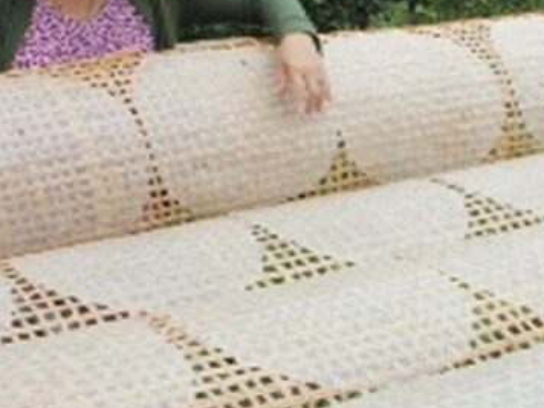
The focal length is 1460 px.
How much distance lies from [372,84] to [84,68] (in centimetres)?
65

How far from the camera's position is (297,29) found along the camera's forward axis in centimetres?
326

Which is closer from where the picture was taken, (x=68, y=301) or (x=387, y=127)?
(x=68, y=301)

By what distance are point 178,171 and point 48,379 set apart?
1.00m

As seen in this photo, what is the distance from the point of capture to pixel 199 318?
2360mm

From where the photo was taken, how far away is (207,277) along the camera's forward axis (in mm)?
2653

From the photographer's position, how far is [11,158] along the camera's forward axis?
2896 mm

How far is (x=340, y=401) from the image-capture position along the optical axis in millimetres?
2189

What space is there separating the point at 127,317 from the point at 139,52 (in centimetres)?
86

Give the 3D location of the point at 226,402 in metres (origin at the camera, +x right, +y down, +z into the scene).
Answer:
(-0.07, 0.29, 2.15)

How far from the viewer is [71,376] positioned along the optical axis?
6.97 ft

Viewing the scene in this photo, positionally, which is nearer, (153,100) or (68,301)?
(68,301)

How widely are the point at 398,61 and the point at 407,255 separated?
0.77 metres

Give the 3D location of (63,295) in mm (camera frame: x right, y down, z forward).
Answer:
(-355, 158, 2566)

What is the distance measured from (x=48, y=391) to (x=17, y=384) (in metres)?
0.05

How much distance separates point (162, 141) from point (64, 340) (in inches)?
33.0

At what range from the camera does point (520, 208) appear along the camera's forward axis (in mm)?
3090

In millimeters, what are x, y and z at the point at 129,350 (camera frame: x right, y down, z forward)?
(-212, 220, 2225)

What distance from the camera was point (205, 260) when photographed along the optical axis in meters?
2.70

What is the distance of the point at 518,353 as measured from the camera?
219cm
